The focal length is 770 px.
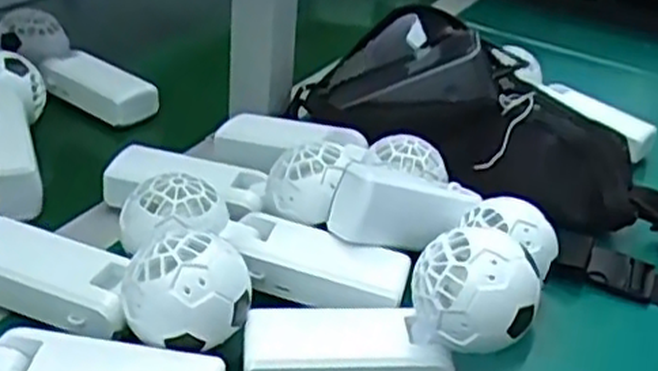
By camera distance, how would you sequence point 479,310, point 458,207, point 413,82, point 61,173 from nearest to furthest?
point 479,310 < point 458,207 < point 413,82 < point 61,173

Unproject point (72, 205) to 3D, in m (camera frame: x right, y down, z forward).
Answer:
(-0.218, 0.017, 0.668)

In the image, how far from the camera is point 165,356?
1.234 feet

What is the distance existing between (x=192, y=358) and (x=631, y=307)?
288mm

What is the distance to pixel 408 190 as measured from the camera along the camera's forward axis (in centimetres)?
45.8

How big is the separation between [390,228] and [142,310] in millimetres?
160

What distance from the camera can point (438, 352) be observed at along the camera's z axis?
392 mm

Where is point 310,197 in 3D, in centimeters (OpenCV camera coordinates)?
(-1.1, 0.8, 47.2)

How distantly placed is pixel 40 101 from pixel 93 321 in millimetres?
274

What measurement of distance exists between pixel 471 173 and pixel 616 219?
0.108m

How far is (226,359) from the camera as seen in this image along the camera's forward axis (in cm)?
38.4

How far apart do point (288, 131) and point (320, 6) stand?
1.860ft

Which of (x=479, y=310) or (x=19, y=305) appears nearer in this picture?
(x=479, y=310)

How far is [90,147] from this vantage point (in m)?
0.674

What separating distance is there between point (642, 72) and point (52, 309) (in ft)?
2.369

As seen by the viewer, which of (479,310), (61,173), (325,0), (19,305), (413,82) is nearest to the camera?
(479,310)

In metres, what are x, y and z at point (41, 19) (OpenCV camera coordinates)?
(-0.257, -0.148, 0.703)

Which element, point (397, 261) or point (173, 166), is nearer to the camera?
point (397, 261)

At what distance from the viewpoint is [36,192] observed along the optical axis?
0.510m

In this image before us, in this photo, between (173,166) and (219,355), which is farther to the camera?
(173,166)

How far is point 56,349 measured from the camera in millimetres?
365

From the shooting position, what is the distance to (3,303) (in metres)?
0.428

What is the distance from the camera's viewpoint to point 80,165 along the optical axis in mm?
674
